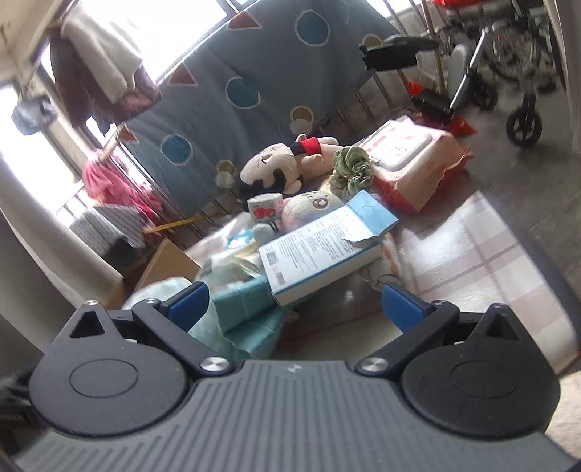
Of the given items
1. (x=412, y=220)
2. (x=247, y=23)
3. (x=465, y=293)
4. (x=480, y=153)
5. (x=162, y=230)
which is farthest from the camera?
(x=162, y=230)

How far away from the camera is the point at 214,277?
331 mm

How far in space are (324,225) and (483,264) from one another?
0.170m

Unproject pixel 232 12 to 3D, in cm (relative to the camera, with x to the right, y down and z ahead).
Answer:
(-38.4, -130.0, 129.4)

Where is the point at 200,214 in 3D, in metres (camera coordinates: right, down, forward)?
(-0.701, -0.056, 1.942)

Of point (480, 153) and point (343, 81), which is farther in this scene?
point (343, 81)

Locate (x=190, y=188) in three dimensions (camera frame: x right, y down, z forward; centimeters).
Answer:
(-71.7, -22.6, 176.5)

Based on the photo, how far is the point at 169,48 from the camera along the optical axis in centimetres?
140.2

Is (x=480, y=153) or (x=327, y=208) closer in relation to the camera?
(x=327, y=208)

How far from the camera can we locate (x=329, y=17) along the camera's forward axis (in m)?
1.148

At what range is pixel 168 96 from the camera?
141.4 centimetres

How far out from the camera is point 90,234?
1.101 m

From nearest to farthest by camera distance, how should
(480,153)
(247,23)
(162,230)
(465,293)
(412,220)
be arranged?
1. (465,293)
2. (412,220)
3. (480,153)
4. (247,23)
5. (162,230)

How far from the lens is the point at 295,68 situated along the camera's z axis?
4.339 feet

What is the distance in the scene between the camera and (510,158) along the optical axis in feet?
2.493

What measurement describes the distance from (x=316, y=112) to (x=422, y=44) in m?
0.764

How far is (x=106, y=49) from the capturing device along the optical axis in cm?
82.4

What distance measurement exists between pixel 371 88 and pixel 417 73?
0.302 meters

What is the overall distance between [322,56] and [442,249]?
1.382 metres

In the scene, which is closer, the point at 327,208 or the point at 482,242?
the point at 482,242

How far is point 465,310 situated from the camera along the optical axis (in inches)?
7.56

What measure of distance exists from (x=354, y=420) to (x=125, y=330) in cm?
7.3

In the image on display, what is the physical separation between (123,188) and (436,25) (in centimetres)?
237.0
